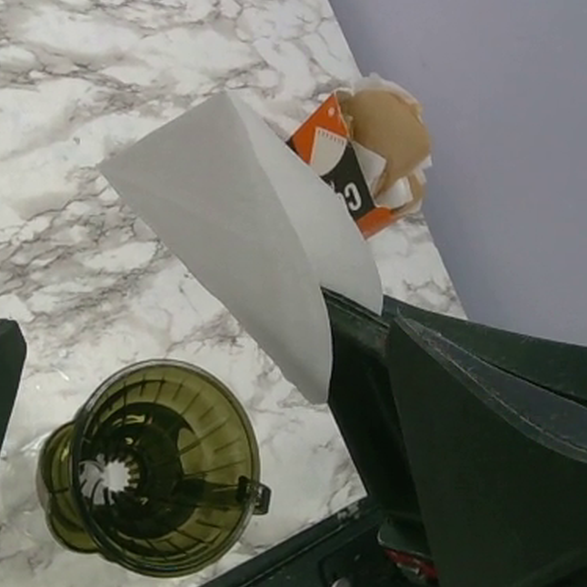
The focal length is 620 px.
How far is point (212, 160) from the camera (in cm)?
17.3
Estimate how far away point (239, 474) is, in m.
0.339
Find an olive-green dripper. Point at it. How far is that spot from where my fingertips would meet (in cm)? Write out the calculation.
Where the fingertips would meet: pixel (204, 333), depth ≈ 14.9 cm
Olive-green dripper: pixel (149, 484), depth ≈ 37.1 cm
Forward = object depth - fingertip depth = 37.1 - 14.9 = 22.2 cm
Right of the fingertips ≈ -4.3 cm
Down from the fingertips ≈ 11.9 cm
Total distance = √(forward² + right² + down²) = √(22.2² + (-4.3)² + 11.9²) = 25.6 cm
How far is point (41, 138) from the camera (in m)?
0.585
